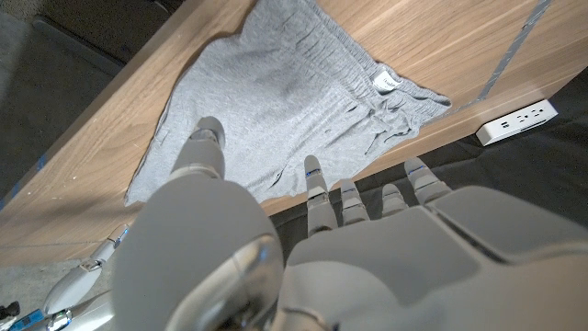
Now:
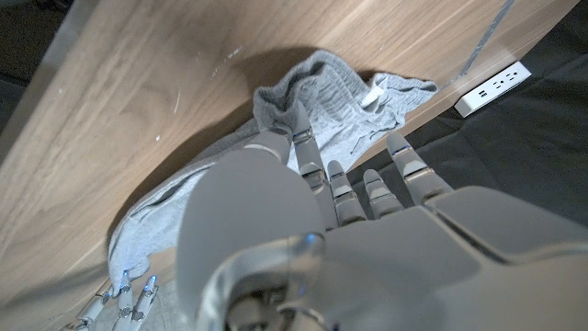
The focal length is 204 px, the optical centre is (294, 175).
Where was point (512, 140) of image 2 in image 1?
[530, 175]
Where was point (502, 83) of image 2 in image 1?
[526, 117]
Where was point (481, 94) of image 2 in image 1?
[504, 125]
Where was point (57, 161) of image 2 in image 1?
[153, 87]
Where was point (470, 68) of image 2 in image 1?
[490, 94]
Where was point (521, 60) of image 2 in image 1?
[550, 98]
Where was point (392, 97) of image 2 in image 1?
[406, 102]
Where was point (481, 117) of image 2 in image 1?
[502, 148]
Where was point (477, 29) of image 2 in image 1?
[492, 55]
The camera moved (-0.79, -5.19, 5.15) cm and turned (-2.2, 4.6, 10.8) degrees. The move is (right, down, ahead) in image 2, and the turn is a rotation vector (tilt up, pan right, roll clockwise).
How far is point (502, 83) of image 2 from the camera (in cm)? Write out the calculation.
In image 1: (526, 117)
Lens distortion: small, but non-square pixels can throw off triangulation
Depth ≈ 54.8 cm
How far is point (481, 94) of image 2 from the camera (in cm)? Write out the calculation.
In image 1: (504, 125)
Lens distortion: small, but non-square pixels can throw off triangulation
Depth ≈ 56.6 cm
